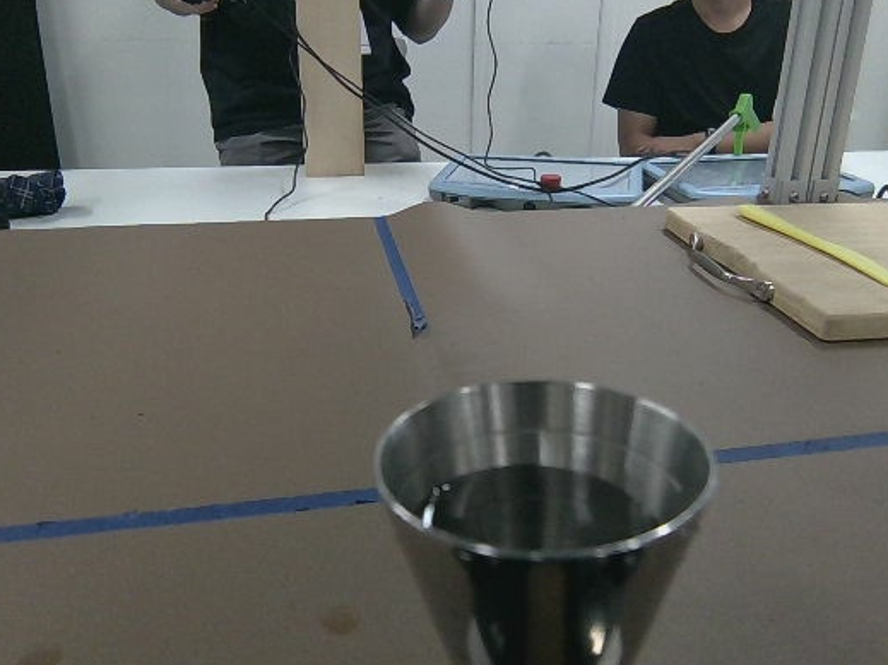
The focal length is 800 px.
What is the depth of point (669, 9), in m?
1.877
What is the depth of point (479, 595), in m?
0.112
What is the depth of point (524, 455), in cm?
13.8
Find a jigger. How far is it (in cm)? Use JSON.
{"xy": [544, 500], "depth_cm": 13.6}
